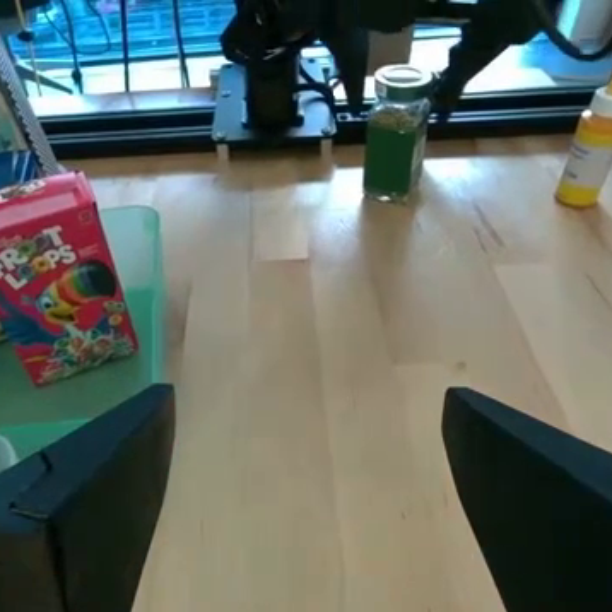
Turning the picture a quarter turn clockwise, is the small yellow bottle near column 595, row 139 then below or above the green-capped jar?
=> below
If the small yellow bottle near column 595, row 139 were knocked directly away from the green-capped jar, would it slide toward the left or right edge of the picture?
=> right
